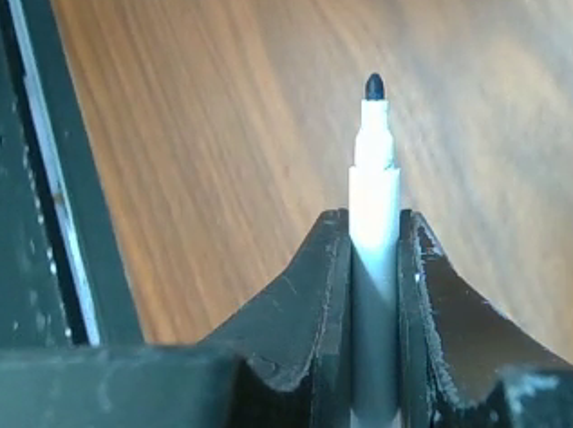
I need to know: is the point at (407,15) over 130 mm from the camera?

yes

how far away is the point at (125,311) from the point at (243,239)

6.8 cm

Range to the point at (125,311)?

33.0 cm

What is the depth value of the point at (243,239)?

30.0 cm

